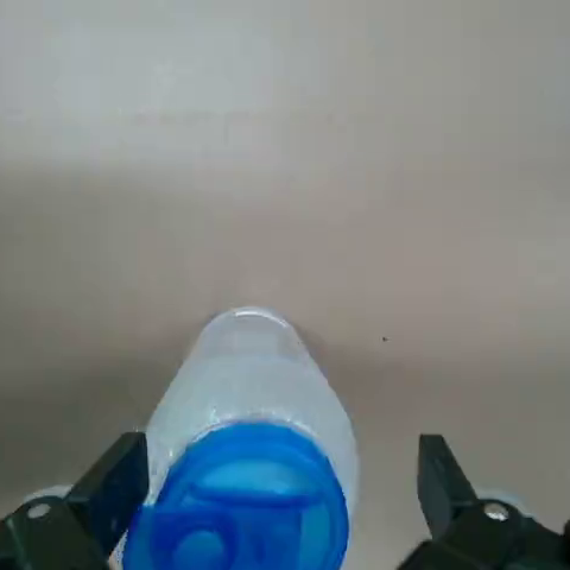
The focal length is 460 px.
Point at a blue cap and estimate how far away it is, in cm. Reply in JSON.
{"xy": [252, 499], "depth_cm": 13.3}
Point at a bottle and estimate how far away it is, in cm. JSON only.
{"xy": [254, 460], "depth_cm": 14.1}
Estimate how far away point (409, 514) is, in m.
0.399
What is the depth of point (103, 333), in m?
0.382
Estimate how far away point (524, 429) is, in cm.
38.6
